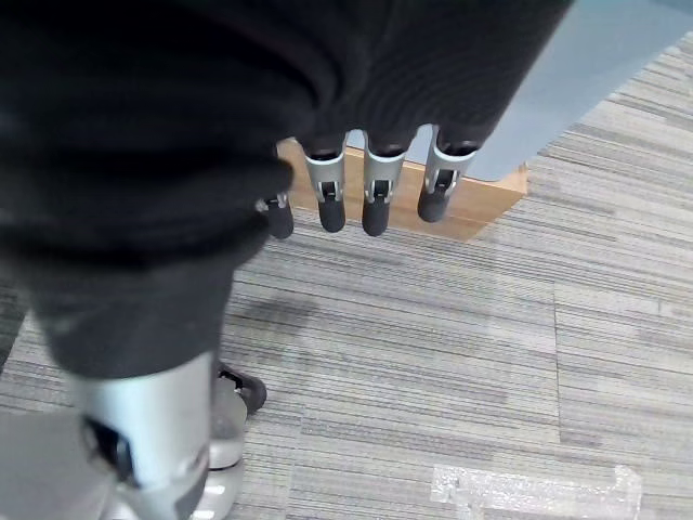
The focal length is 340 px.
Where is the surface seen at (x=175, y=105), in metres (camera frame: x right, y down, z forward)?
(-0.022, -0.025, 0.049)

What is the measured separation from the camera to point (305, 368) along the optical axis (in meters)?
0.55

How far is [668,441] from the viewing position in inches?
23.25

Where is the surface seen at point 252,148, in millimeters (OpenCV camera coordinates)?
(-13, -22, 60)

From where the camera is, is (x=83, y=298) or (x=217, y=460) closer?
(x=83, y=298)

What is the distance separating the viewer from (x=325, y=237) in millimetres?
642

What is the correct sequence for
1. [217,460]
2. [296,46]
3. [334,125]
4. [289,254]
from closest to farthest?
[296,46] → [334,125] → [217,460] → [289,254]

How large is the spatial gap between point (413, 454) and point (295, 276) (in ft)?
1.14

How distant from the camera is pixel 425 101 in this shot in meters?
0.07

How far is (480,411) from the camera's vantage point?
22.35 inches

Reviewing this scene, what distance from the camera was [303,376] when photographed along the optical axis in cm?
54.5

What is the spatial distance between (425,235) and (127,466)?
2.126 feet

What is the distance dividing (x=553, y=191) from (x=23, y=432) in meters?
0.92

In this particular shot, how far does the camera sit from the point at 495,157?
1.515 ft

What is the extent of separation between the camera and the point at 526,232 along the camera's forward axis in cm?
71.6

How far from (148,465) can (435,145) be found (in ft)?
0.42

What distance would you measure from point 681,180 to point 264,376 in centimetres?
109.4

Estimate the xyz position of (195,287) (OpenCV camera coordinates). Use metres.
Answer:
(-0.026, 0.002, 0.067)

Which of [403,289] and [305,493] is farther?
[403,289]

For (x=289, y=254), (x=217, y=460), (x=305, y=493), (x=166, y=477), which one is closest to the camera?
(x=166, y=477)

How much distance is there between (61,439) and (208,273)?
0.13 metres

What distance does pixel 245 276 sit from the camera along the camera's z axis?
588 mm

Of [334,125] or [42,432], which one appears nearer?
[334,125]
